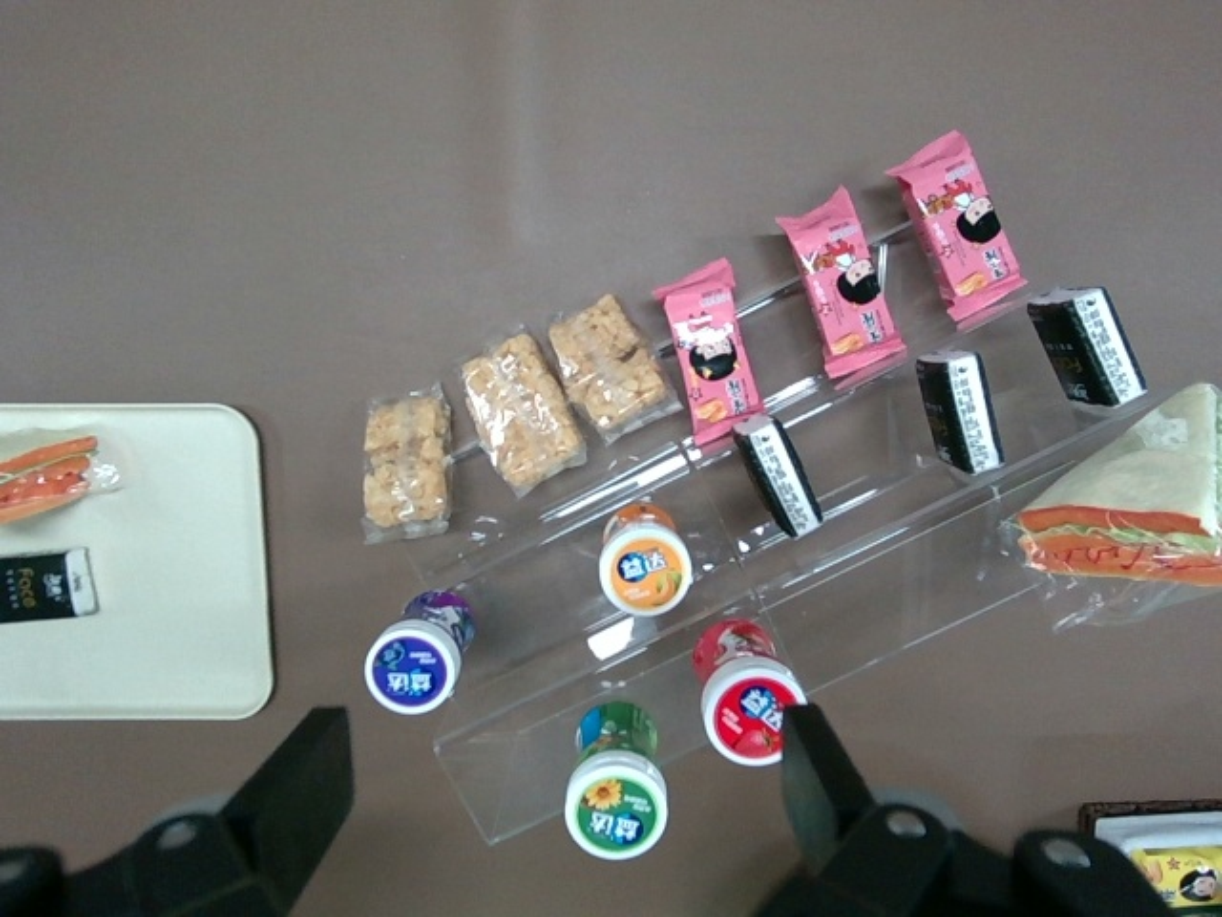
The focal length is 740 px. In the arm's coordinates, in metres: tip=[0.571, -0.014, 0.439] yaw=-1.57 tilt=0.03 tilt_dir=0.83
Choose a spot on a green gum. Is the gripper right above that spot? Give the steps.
Green gum: pixel (615, 795)
Where the gripper would land: (621, 465)
Error right in the picture ≈ -0.001 m
Error up in the picture ≈ -0.146 m
Picture right, in the arm's axes = (cos(yaw), sin(yaw)) = (cos(-1.57), sin(-1.57)) = (0.001, -1.000)
Picture up, in the arm's axes = (-sin(yaw), cos(yaw)) = (1.000, 0.001)
Move = error right × picture right + error up × picture up = -0.001 × (0.001, -1.000) + (-0.146) × (1.000, 0.001) = (-0.146, 0.001) m
New position = tip + move = (0.571, -0.014) + (-0.146, 0.001) = (0.425, -0.013) m
Distance to move = √((-0.146)² + 0.001²) = 0.146 m
Lined up (within 0.02 m)? 0.146 ≥ 0.02, so no
